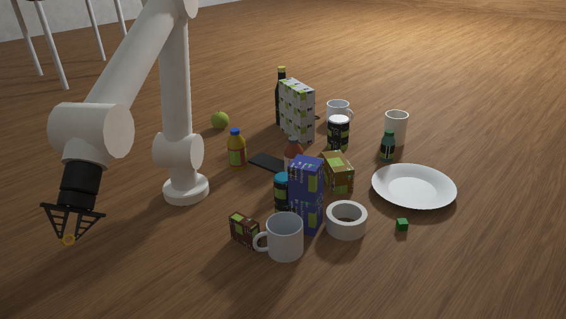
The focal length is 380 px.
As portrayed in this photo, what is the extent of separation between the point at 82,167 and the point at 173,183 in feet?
1.41

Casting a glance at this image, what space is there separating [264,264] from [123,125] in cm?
43.3

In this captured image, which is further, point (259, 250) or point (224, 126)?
point (224, 126)

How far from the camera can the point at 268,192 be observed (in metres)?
1.13

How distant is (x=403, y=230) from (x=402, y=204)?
0.09 m

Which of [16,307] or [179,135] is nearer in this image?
[16,307]

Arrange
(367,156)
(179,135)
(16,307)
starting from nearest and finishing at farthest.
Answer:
(16,307) → (179,135) → (367,156)

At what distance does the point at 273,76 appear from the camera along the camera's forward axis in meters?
2.06

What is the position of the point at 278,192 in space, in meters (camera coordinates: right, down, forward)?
(-0.012, 0.081, 0.951)

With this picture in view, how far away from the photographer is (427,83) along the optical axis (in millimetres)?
1885

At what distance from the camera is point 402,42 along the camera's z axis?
2.61 metres

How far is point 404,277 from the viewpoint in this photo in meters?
0.83

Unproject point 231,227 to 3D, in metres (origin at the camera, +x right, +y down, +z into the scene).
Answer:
(-0.127, 0.167, 0.938)

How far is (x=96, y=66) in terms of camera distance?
7.654 ft

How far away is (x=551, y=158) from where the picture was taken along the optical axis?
1.24 meters

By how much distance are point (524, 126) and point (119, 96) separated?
1.43m

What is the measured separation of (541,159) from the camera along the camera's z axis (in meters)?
1.24

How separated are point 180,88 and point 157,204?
345 mm

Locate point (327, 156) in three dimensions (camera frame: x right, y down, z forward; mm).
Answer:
(134, -10, 1146)

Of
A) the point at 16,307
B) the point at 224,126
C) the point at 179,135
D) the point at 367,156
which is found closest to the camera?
the point at 16,307

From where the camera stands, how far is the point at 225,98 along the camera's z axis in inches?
70.96

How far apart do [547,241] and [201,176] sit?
3.048ft

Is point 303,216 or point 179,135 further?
point 179,135
